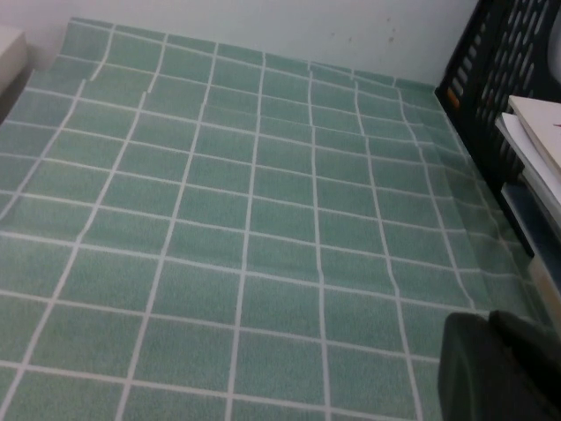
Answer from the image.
### How far back from point (223, 320) is point (192, 184) along the optical axis? [m] Use a full sentence.
From the viewpoint, point (192, 184) is farther than point (223, 320) by approximately 0.09 meters.

### Which is further into the scene, point (1, 94) or point (91, 257)? Use a full sentence.
Between point (1, 94) and point (91, 257), the greater distance from the camera belongs to point (1, 94).

### how far away is point (152, 30) from the camera in this shot
[m] Use a full sentence.
Seen from the camera, point (152, 30) lies at a depth of 0.53 meters.

### Report the depth value at point (429, 263). [m] Use a full sentence.
Along the camera's viewing axis, point (429, 263) is 0.36 meters out.

### What's the distance to point (487, 74) from the camera position? [m] Use a full sentence.
The photo places point (487, 74) at a depth of 0.49 meters.

### Point (487, 74) from point (429, 263), distance? [m] Use a full sentence.
Taking depth into account, point (487, 74) and point (429, 263) are 0.22 meters apart.

